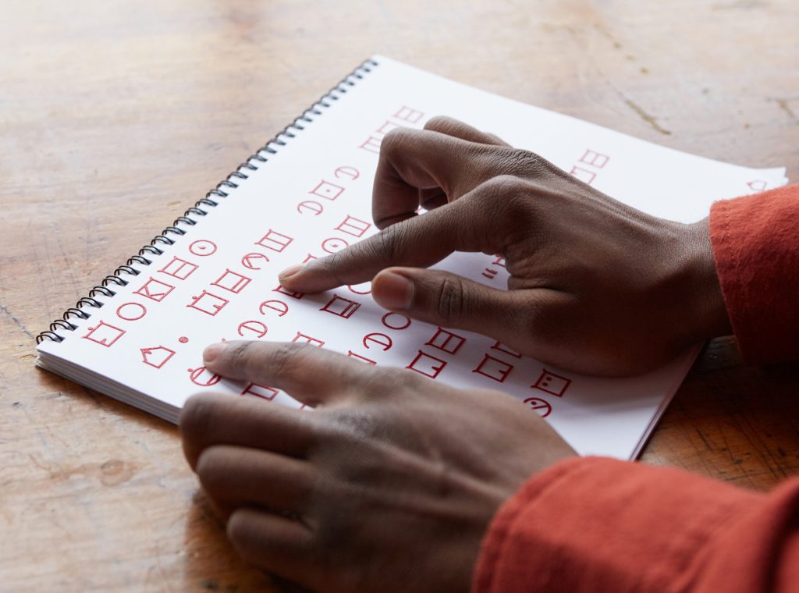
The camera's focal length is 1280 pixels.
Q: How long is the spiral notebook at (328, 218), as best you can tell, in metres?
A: 0.300 meters.
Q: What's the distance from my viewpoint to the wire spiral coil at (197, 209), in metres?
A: 0.536 meters.
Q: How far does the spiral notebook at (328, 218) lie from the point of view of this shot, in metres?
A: 0.541 meters.
